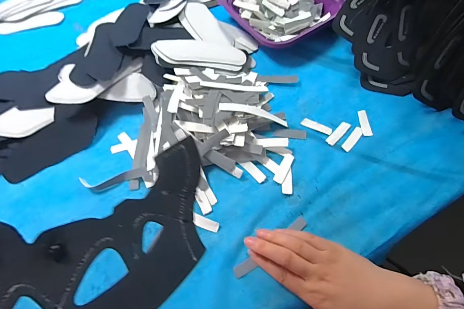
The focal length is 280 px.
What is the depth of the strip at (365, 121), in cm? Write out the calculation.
Edges: (360, 110), (368, 136)
Real size: about 4.2 cm
Apparent size = sqrt((368 - 360)^2 + (136 - 110)^2) = 27 px
Distance from the camera = focal length * real size / apparent size = 280 * 4.2 / 27 = 43.6 cm
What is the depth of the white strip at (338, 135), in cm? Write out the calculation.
Edges: (327, 143), (348, 123)
Real size: about 4.4 cm
Apparent size = sqrt((348 - 327)^2 + (143 - 123)^2) = 29 px
Distance from the camera = focal length * real size / apparent size = 280 * 4.4 / 29 = 42.5 cm
